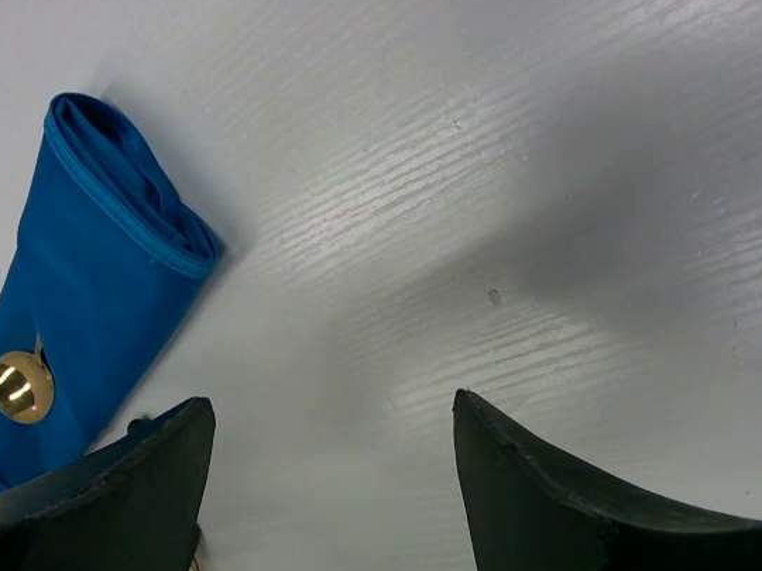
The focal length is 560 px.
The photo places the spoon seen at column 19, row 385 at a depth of 11.6in.
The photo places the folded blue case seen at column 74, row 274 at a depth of 9.1in.
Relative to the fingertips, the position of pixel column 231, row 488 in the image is lower.
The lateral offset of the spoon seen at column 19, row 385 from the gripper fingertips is 6.7in left.
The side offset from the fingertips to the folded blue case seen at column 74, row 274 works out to 4.3in left.
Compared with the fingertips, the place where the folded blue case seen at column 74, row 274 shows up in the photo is higher.
